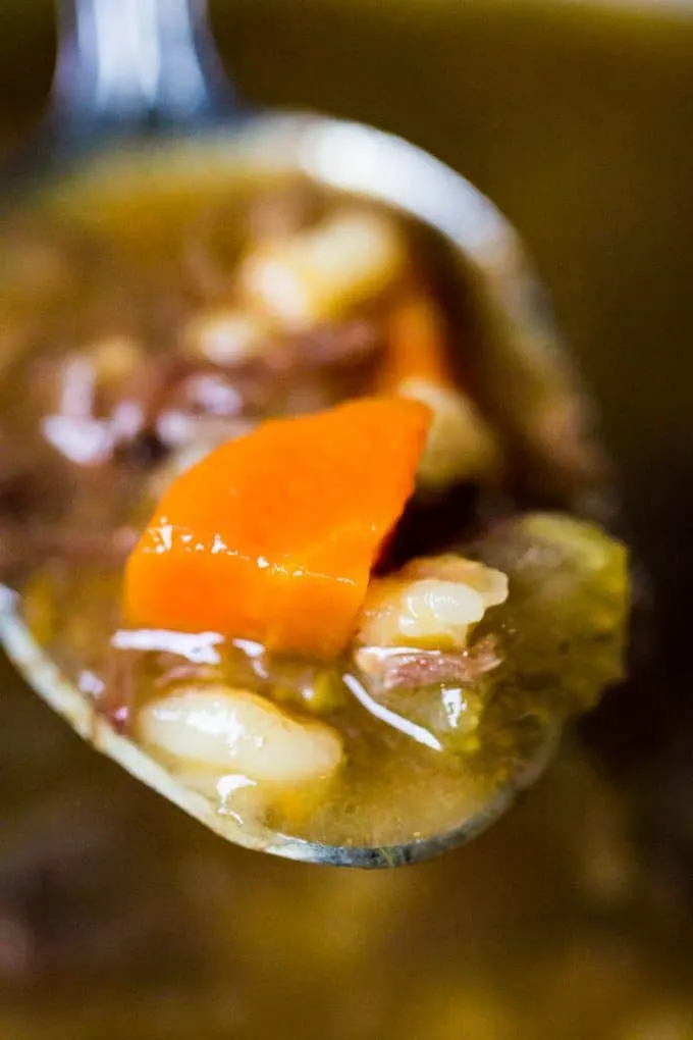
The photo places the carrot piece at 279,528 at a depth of 8.4 centimetres.
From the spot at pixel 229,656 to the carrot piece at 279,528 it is 0.8 centimetres.
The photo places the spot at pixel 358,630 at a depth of 8.5 centimetres.
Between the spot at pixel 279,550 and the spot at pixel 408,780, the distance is 1.3 centimetres.
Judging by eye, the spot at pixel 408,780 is 8.4 centimetres from the camera.
